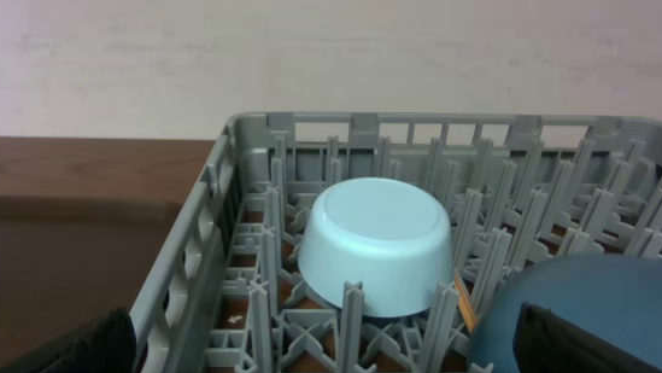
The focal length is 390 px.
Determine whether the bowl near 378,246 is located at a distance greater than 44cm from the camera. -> no
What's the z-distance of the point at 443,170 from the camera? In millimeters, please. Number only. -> 462
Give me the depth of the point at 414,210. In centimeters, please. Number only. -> 27.7
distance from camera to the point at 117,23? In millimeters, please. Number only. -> 528
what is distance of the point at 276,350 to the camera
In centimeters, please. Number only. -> 26.7
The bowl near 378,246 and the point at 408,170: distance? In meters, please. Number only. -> 0.238
